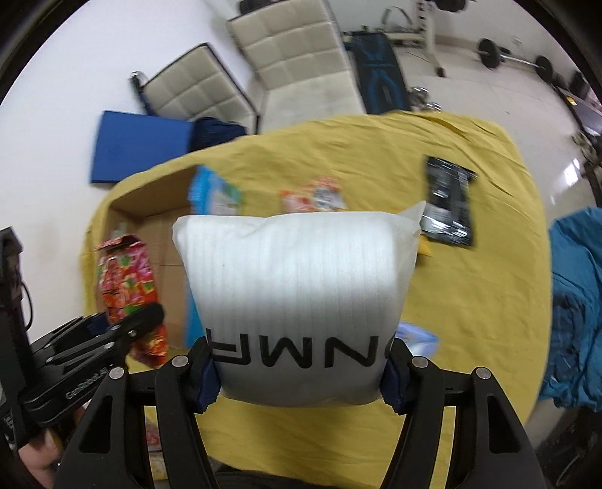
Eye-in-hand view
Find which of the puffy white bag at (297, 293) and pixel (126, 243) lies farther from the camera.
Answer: Pixel (126, 243).
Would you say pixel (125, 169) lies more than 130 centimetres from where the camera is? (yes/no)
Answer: No.
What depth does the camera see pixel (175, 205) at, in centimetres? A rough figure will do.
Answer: Roughly 41 centimetres.
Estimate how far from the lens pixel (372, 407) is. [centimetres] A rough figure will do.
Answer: Roughly 25 centimetres.
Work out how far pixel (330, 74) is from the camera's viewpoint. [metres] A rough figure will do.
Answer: Roughly 0.77 metres.
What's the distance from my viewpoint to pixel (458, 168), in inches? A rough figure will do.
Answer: Roughly 10 inches.
